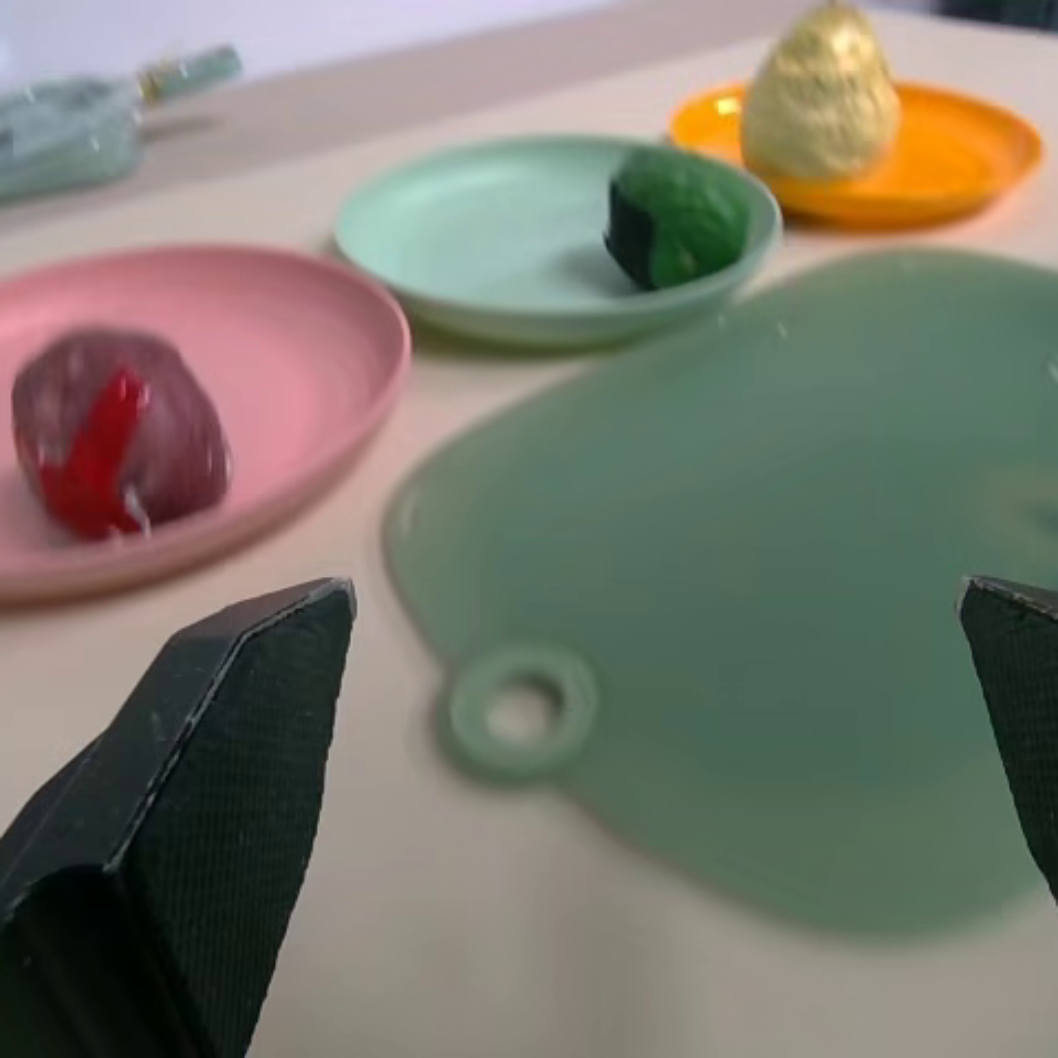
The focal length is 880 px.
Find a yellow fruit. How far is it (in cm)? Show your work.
Pixel: (821, 120)
Opposite edges: (749, 84), (898, 99)
Apparent span = √((898 - 749)² + (99 - 84)²) = 150 px
Physical span ≈ 6.8 cm
Distance = focal length · physical span / apparent span = 880 · 6.8 / 150 = 39.9 cm
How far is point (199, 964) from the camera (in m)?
0.064
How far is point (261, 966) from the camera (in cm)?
7.4
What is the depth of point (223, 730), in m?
0.069
